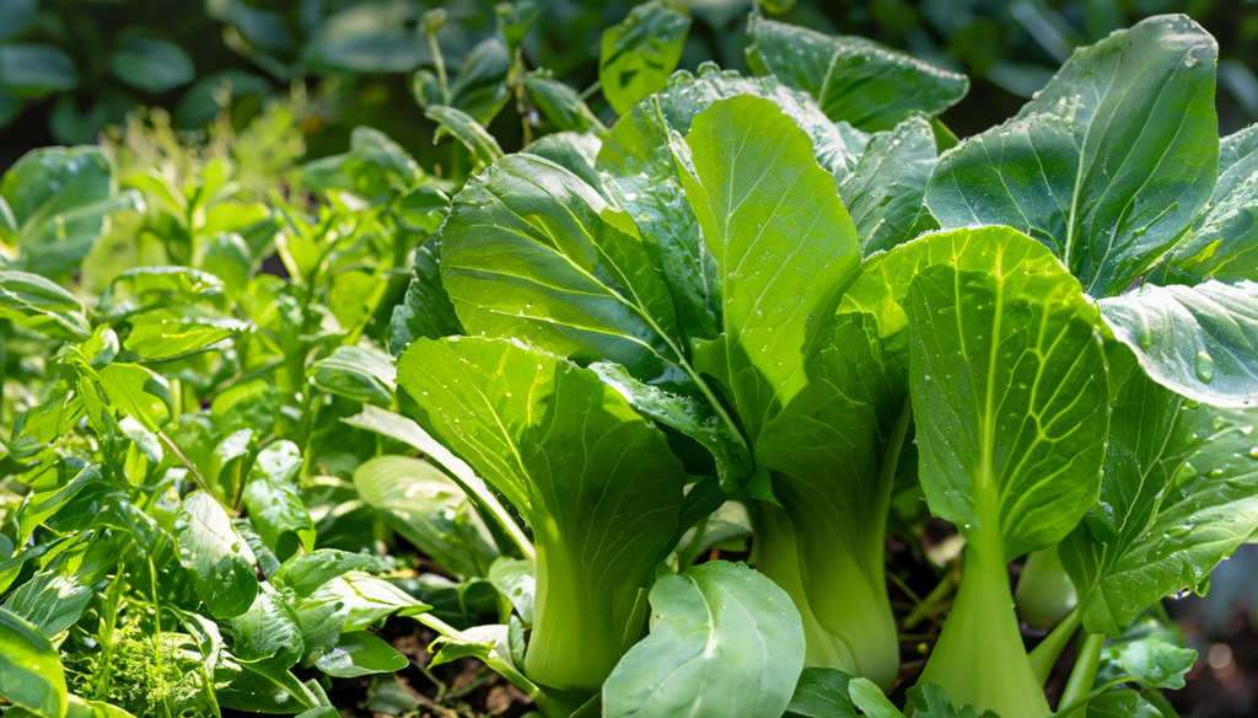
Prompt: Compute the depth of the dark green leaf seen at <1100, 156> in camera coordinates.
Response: 0.523 meters

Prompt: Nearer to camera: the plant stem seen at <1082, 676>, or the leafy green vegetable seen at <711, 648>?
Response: the leafy green vegetable

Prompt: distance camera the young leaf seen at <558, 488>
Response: 0.482 meters

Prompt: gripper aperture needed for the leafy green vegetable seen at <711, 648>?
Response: 0.068 meters

